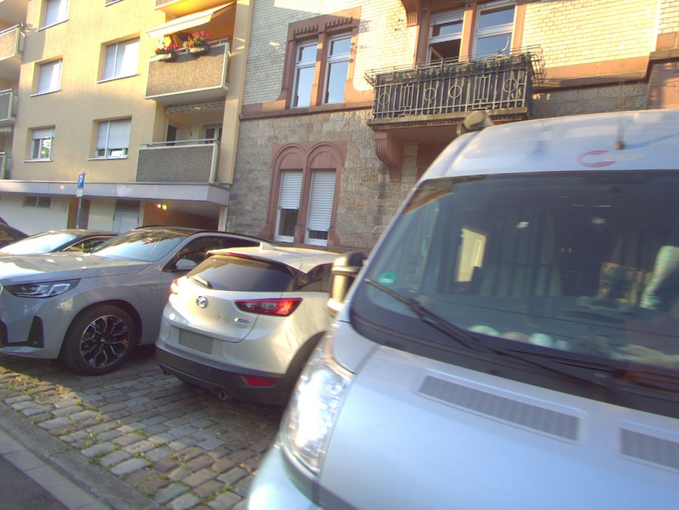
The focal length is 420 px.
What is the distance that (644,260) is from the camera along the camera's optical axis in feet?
10.5

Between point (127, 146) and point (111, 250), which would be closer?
point (111, 250)

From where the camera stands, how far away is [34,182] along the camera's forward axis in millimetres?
17789

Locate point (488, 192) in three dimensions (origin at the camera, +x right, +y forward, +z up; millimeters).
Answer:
(734, 2066, 294)

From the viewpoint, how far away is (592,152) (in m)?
1.91

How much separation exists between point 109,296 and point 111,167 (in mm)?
12262

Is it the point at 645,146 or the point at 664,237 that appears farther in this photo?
the point at 664,237

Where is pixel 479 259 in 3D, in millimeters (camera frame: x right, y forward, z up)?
(1268, 3783, -42)

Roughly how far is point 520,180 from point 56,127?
19972 millimetres

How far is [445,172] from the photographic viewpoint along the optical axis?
7.16 ft

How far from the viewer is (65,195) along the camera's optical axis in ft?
49.2

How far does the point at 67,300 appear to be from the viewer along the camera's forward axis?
13.4 feet

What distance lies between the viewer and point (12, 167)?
18898 mm

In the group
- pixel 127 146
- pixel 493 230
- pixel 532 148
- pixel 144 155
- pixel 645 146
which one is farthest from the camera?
pixel 127 146

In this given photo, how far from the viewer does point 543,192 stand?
1.90 m

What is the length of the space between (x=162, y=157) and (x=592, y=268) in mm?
11712

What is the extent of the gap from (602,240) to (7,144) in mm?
27166

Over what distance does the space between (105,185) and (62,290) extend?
11139mm

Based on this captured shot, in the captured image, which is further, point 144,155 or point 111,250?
point 144,155

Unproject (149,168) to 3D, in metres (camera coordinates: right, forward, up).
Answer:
(-5.92, 13.14, 2.60)

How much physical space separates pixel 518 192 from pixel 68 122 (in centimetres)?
1915

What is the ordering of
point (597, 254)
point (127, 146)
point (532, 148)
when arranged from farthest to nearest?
1. point (127, 146)
2. point (597, 254)
3. point (532, 148)

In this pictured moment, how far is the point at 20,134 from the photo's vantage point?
18689 millimetres
